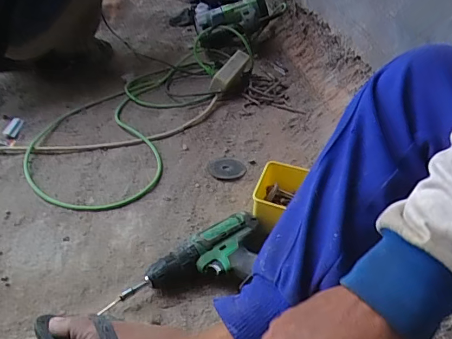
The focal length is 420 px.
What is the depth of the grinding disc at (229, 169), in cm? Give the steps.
Edge pixels: (206, 167), (246, 171)
Real span ≈ 8.0 cm
Span in the image = sqrt((246 - 206)^2 + (171 - 167)^2) = 40 px
Depth = focal length * real span / span in the image = 420 * 8.0 / 40 = 84.0 cm
